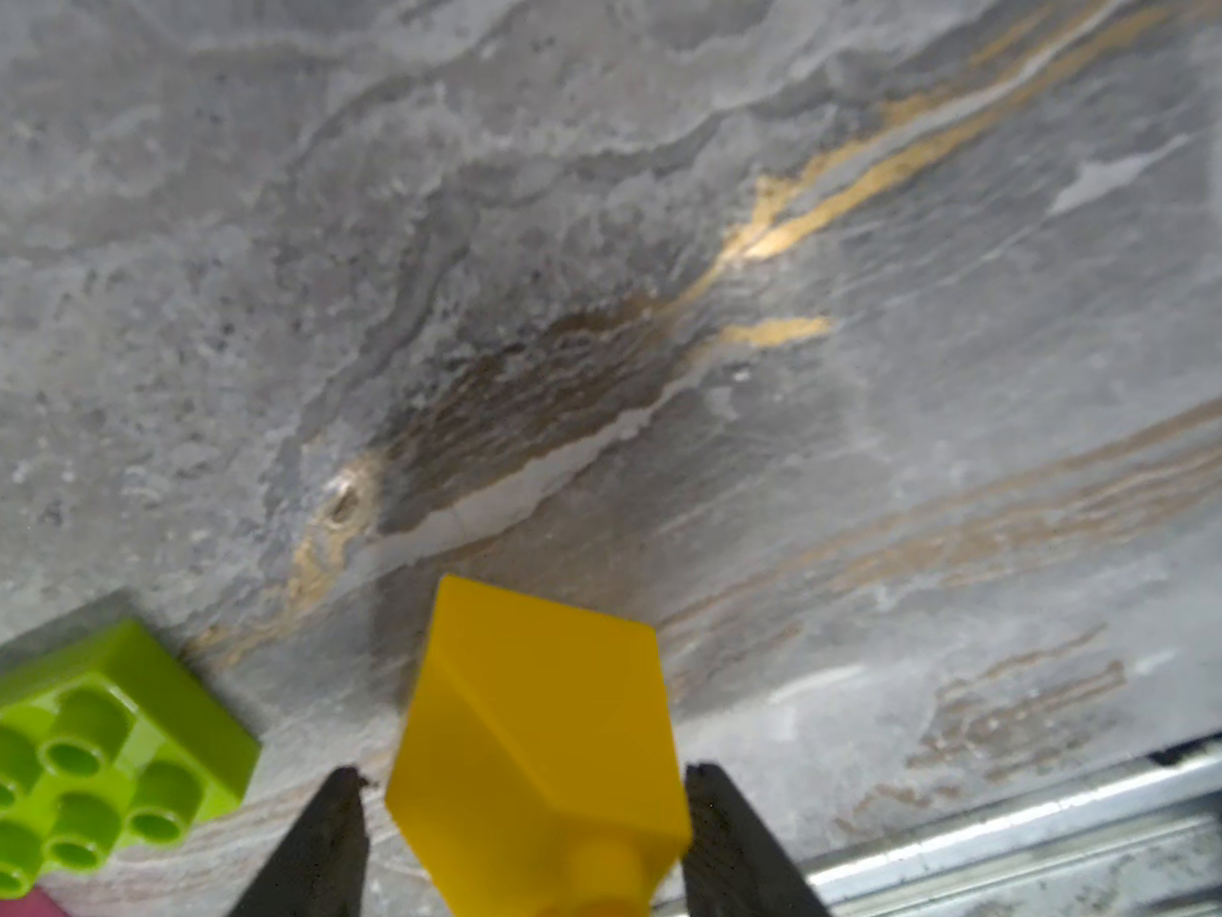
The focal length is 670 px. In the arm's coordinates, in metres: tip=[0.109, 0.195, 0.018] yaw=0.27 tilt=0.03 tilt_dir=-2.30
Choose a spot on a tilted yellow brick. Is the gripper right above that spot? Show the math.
Tilted yellow brick: at (537, 752)
Going straight down, the gripper lands at: (535, 808)
Gap right in the image ~ 0.000 m
Gap up in the image ~ 0.023 m
Image right, in the arm's axes = (cos(yaw), sin(yaw)) = (cos(0.27), sin(0.27)) = (0.964, 0.267)
Image up, in the arm's axes = (-sin(yaw), cos(yaw)) = (-0.267, 0.964)
Move = gap right * image right + gap up * image up = 0.000 * (0.964, 0.267) + 0.023 * (-0.267, 0.964) = (-0.006, 0.022) m
Target = tip + move = (0.109, 0.195) + (-0.006, 0.022) = (0.103, 0.217) m
Length of the move = sqrt((-0.006)**2 + 0.022**2) = 0.023 m
Lined up (within 0.02 m)? 0.023 >= 0.02, so no
